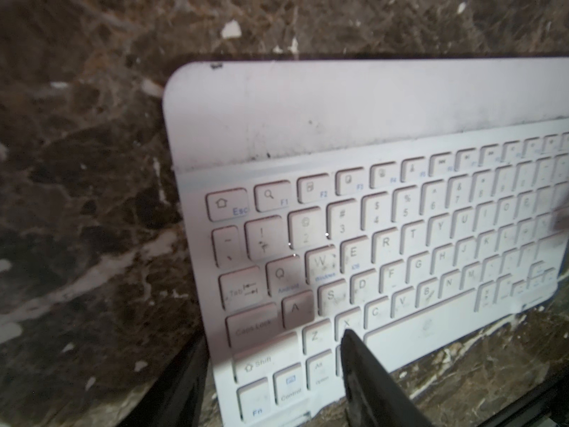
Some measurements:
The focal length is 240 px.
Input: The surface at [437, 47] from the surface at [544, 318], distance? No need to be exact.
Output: Roughly 237 mm
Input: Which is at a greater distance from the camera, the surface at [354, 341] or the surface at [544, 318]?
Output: The surface at [544, 318]
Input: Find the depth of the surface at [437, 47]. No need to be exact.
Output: Roughly 104 mm
